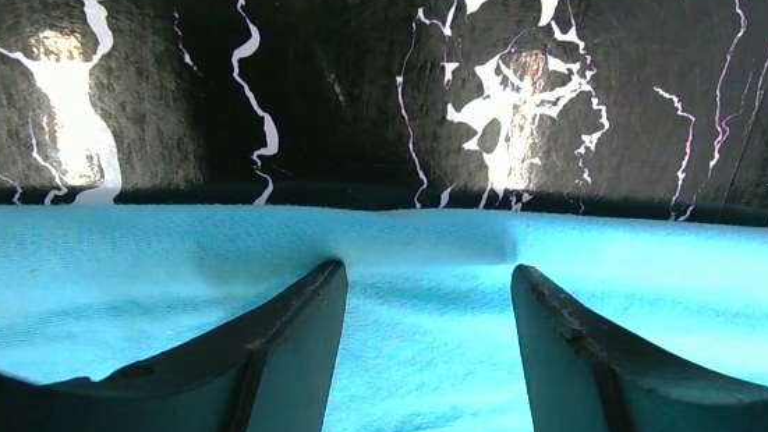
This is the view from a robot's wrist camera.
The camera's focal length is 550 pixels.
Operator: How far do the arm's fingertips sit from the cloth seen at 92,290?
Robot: 8.3 cm
